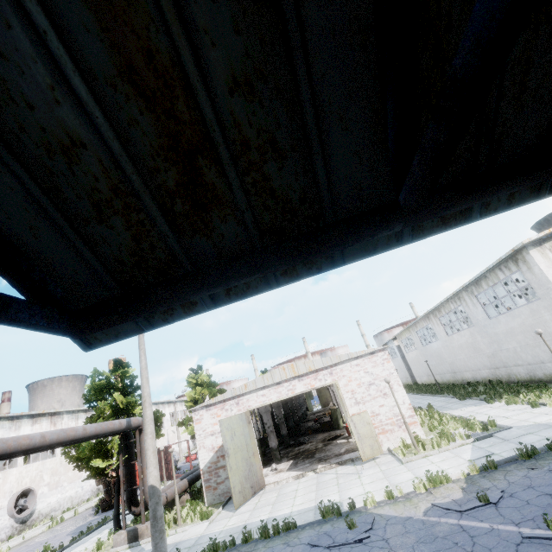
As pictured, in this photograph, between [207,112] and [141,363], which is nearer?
[207,112]

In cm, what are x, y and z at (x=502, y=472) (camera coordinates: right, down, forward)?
(718, 621, 877)

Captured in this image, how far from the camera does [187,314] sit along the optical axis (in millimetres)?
1310

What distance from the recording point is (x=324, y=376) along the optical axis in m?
16.8

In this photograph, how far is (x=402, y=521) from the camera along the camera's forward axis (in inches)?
308

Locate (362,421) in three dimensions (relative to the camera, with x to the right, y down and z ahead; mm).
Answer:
(4548, 7636, 14573)

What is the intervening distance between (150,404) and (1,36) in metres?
12.8

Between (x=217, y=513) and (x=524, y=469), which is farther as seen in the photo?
(x=217, y=513)

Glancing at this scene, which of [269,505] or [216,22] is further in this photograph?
[269,505]

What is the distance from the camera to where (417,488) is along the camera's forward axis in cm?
920

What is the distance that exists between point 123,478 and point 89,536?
21.5 feet

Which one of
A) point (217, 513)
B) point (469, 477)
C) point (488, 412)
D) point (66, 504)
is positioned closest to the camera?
point (469, 477)

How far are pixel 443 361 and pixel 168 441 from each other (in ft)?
154

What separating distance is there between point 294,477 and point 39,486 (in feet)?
94.0

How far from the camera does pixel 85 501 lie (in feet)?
102

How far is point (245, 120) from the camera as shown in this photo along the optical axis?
90 centimetres

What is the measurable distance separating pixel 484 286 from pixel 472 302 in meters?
2.63

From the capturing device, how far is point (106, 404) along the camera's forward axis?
16.5 meters

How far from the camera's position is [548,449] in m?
9.19

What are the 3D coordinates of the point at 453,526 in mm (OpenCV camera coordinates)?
(4416, 6244, 6902)

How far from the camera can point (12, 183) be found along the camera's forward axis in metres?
0.90

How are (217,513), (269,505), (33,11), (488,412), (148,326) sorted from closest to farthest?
1. (33,11)
2. (148,326)
3. (269,505)
4. (217,513)
5. (488,412)

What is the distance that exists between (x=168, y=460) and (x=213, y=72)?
117ft
